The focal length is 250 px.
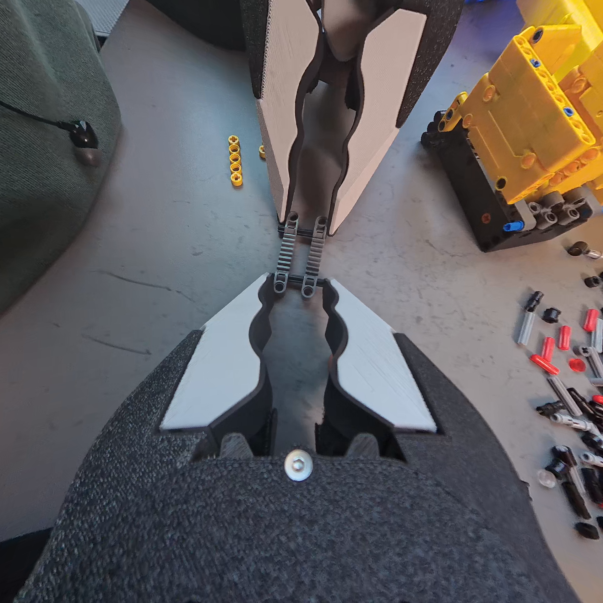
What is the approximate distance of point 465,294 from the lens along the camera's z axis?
167 millimetres

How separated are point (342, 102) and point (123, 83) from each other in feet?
0.543

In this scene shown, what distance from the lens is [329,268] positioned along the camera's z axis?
6.41 inches

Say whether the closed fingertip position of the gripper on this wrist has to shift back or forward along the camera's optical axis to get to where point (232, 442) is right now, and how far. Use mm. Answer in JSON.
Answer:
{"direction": "back", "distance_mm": 94}

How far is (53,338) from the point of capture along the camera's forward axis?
0.135m

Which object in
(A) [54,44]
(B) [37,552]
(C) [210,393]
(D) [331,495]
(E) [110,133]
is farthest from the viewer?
(E) [110,133]

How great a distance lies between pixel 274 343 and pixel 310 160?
0.444 ft

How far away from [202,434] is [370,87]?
15.8 cm

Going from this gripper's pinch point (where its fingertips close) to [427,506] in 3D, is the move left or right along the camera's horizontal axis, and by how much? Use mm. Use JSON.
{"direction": "right", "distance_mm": 23}

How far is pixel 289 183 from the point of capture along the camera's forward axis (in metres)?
0.144

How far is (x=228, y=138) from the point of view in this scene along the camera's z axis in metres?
0.177

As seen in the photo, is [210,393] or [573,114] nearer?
[210,393]

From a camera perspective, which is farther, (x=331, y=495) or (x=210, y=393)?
(x=210, y=393)

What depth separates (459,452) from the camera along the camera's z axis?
5.8cm

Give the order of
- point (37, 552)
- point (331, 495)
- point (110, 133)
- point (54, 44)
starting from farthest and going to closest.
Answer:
point (110, 133), point (54, 44), point (37, 552), point (331, 495)

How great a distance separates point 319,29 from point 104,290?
0.562ft

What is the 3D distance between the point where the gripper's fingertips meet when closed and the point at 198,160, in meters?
0.112

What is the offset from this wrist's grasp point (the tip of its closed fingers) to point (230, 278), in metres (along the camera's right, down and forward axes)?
(-0.043, 0.000, 0.002)

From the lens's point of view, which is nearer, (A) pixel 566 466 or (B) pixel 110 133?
(A) pixel 566 466

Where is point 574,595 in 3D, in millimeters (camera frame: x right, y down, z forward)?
(44, 47, 40)

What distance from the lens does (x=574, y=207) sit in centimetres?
15.6

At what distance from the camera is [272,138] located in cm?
13.5

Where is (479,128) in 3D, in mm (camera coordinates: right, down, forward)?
(108, -106, 154)

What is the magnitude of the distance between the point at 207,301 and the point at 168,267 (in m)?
0.032

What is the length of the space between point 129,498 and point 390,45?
7.18 inches

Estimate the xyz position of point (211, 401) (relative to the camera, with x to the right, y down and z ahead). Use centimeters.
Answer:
(-2.4, 2.7, 6.8)

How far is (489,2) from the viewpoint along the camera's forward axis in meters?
0.261
